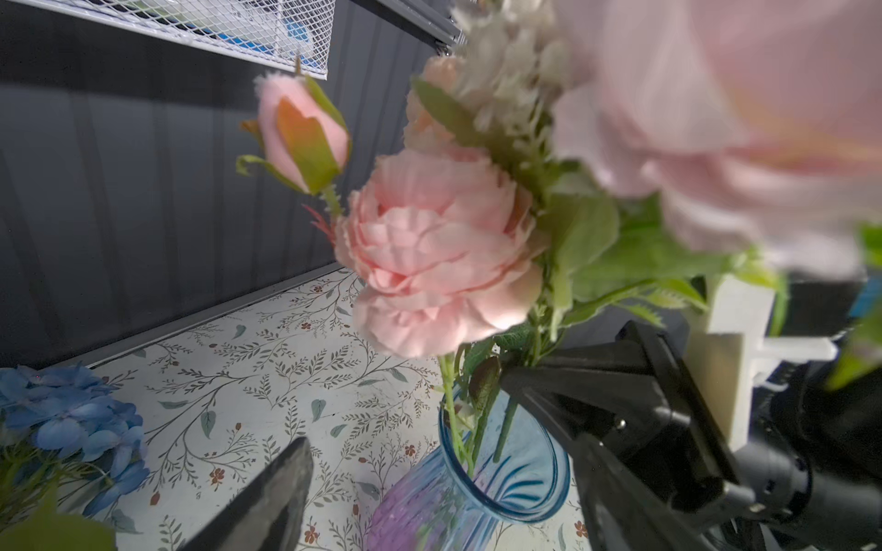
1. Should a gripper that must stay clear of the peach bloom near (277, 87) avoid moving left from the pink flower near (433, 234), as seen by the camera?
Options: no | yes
yes
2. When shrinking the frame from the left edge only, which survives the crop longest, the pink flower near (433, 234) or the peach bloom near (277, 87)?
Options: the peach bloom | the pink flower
the pink flower
